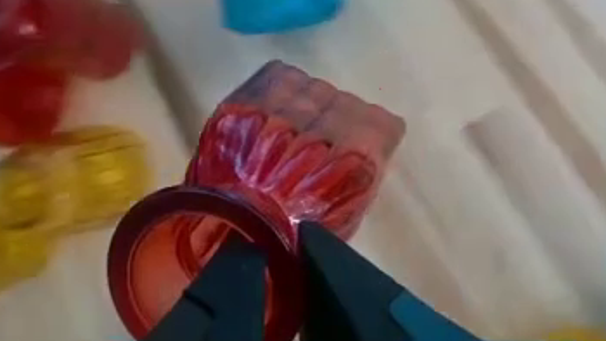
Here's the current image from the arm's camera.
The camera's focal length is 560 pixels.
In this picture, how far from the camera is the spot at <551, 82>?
0.379 meters.
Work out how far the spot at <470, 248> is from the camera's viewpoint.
0.392 meters.
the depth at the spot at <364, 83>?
0.389 meters.
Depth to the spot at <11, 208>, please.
0.271 meters.
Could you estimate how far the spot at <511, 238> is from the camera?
0.389 meters.
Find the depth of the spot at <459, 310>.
0.396 meters.
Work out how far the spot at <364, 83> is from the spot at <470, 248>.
0.129 meters.
